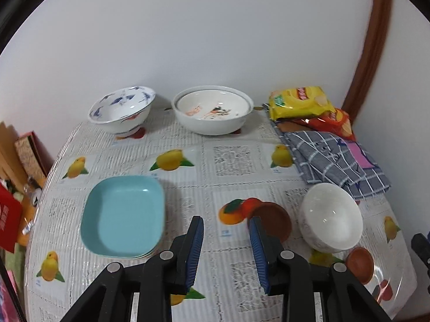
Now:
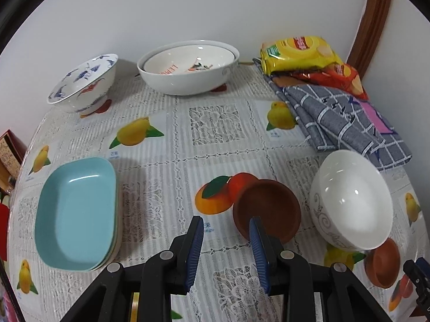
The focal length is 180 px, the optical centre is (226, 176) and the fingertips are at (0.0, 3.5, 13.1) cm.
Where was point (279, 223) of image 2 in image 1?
[277, 232]
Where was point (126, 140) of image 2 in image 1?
[163, 166]
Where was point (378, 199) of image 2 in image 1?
[352, 219]
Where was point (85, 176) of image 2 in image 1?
[133, 189]
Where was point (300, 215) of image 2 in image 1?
[291, 228]
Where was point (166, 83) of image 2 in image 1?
[196, 125]
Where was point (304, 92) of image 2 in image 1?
[300, 138]
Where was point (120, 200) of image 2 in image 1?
[165, 210]
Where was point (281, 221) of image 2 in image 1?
[278, 231]
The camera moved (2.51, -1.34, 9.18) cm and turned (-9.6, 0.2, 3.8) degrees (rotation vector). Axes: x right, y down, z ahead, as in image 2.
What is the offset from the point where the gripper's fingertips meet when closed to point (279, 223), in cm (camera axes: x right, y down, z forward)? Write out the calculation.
Match in image 1: (277, 232)
Lens distortion: small
Without the rotation = (277, 232) rotated by (9.6, -0.2, -3.8) degrees = (277, 197)
Shift in y = 197 - 223 = -26 px
Pixels from centre = 197 - 176 = 21 px
Depth = (focal length · move down - pixels from centre · move ahead) / shift = (180 · (-1.34) - 21 · 9.18) / (-26) = (-241.2 - 192.78) / (-26) = -433.98 / (-26) = 16.7 cm
Right of the camera ≈ 5.2 cm
Down from the camera ≈ 4.6 cm
Offset = (right, down, depth) - fingertips = (5.2, 4.6, 16.7) - (0.0, 3.5, 13.1) = (5.2, 1.1, 3.6) cm
Between the fingers? no
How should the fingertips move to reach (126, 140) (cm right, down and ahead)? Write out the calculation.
Match in image 1: (163, 166)
Lens distortion: too large to triangulate
Depth ≈ 23.7 cm
Right of the camera ≈ -15.2 cm
Down from the camera ≈ -5.5 cm
Offset = (right, down, depth) - fingertips = (-15.2, -5.5, 23.7) - (0.0, 3.5, 13.1) = (-15.2, -9.0, 10.6) cm
Between the fingers? no
